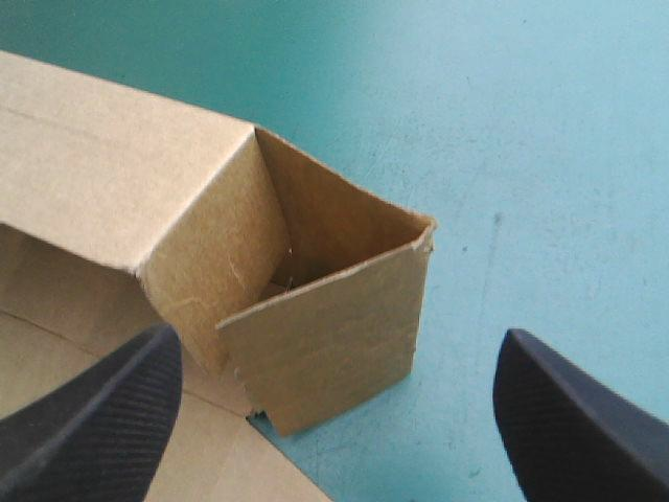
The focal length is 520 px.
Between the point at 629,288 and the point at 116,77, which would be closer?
the point at 629,288

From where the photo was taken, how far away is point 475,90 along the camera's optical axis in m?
0.47

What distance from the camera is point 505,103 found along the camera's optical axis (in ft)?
1.52

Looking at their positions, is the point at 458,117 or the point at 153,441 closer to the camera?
the point at 153,441

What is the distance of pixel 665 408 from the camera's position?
0.34 m

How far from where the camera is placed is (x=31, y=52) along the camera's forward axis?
56.4cm

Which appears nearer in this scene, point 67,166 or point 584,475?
point 584,475

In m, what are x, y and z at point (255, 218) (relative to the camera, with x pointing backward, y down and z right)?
(-0.327, -0.006, -0.049)

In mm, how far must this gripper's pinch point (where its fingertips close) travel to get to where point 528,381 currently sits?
42

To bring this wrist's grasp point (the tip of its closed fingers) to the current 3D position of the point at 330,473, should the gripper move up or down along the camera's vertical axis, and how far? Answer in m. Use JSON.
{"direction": "down", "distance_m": 0.135}

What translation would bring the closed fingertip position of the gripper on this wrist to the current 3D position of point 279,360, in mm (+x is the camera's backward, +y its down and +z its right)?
(-150, 38, -30)

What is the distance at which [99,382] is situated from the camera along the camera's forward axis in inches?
3.55

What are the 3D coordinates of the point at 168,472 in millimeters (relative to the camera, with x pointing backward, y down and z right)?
(-364, 171, -115)

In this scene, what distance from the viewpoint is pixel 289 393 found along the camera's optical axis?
0.31 metres

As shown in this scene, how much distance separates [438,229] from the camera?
420mm

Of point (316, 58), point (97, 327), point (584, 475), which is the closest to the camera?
point (584, 475)

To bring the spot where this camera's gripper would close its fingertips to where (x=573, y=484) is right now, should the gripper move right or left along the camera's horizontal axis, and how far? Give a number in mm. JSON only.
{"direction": "right", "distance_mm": 39}

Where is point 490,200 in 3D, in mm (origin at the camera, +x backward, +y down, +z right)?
(-425, -22, 129)

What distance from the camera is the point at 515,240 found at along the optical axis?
40.8 cm

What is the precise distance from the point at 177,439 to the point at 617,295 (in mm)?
335

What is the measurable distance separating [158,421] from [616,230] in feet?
1.28

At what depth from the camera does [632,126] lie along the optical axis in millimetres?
439

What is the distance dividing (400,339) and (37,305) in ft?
1.01

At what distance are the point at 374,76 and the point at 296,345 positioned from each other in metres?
0.31

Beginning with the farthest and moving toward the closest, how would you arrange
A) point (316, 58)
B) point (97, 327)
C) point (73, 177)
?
point (316, 58), point (97, 327), point (73, 177)

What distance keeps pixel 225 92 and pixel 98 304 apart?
22.9 centimetres

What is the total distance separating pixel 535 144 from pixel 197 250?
30.5cm
